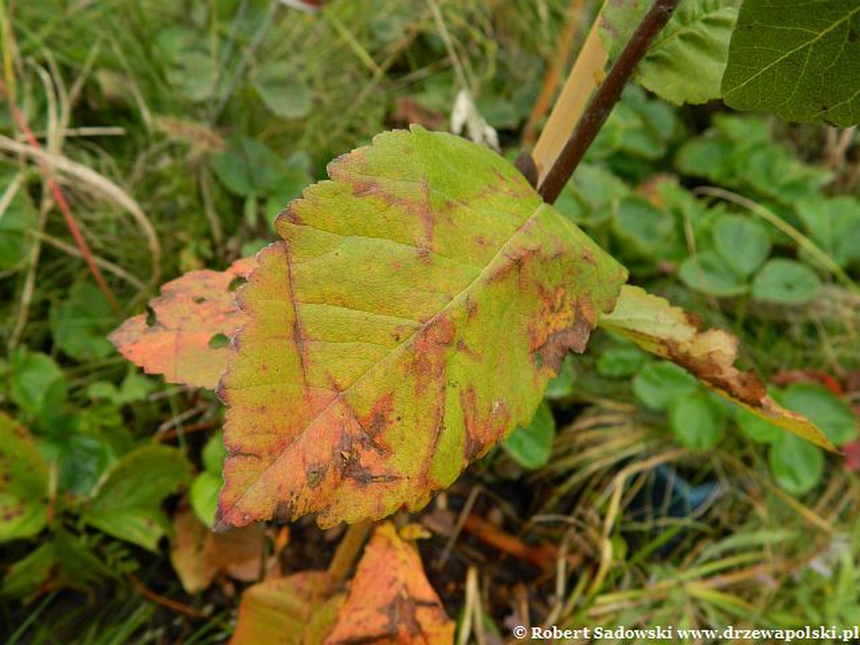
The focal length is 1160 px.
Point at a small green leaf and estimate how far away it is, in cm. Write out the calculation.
Position in the image: (137, 495)
Edge pixels: (106, 532), (175, 449)
Size in pixels = sqrt((175 - 106)^2 + (532 - 449)^2) = 108 px
Real size: about 3.2 cm
Distance from the camera = focal length * real size / size in pixels = 1160 * 3.2 / 108 = 34.4 cm
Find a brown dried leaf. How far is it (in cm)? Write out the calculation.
Position in the image: (702, 355)
Edge pixels: (618, 298), (831, 446)
Size in pixels = sqrt((831 - 618)^2 + (446 - 298)^2) = 259 px
Real size: about 5.4 cm
Distance from the camera = focal length * real size / size in pixels = 1160 * 5.4 / 259 = 24.2 cm
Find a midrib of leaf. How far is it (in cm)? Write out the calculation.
Position in the image: (401, 346)
Edge pixels: (226, 509), (551, 208)
Size in pixels = sqrt((551 - 226)^2 + (509 - 208)^2) = 443 px
Real size: about 7.9 cm
Distance from the camera = focal length * real size / size in pixels = 1160 * 7.9 / 443 = 20.7 cm
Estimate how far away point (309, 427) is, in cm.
20.1
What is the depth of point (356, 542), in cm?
30.1
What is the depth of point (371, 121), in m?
0.484
